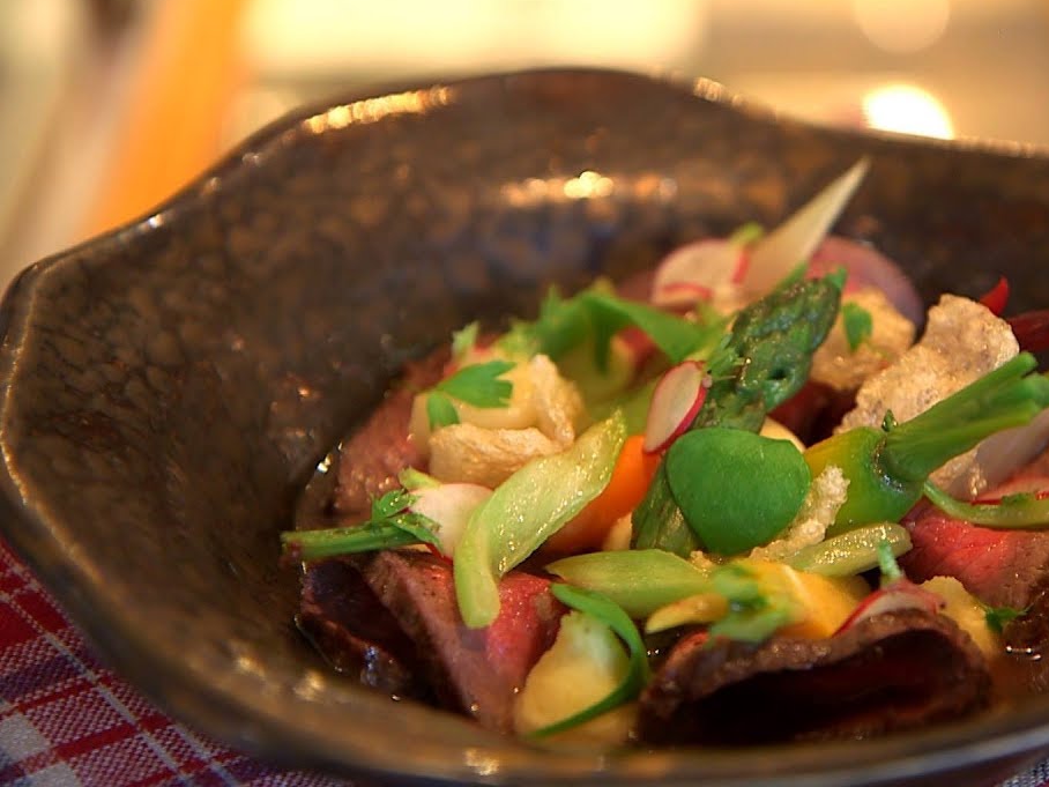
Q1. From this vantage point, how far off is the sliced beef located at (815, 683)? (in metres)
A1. 0.284 meters

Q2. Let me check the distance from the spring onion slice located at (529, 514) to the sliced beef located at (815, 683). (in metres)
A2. 0.056 meters

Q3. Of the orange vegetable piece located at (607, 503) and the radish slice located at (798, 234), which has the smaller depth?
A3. the orange vegetable piece

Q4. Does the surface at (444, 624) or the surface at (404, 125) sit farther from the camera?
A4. the surface at (404, 125)

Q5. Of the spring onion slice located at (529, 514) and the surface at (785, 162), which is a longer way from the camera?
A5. the surface at (785, 162)

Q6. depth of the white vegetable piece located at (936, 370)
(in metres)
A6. 0.330 meters

